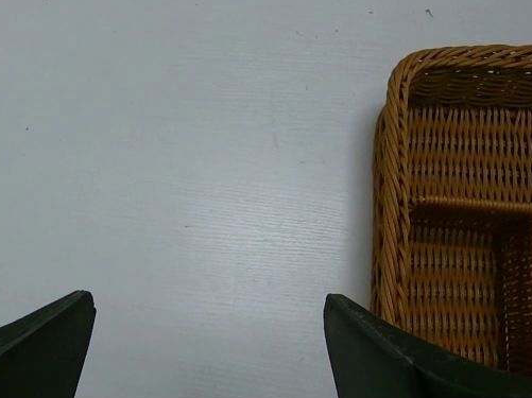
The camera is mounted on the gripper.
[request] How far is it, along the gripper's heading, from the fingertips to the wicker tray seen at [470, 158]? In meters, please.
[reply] 0.208 m
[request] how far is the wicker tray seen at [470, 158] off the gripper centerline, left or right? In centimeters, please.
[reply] right: 21.7 cm
